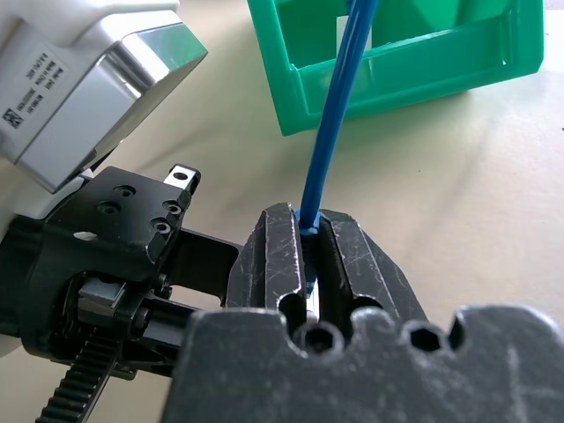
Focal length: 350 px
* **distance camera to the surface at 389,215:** 6.4 inches
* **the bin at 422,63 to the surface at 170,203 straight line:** 4.9 inches
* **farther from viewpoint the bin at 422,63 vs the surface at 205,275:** the bin at 422,63
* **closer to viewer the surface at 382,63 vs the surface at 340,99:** the surface at 340,99
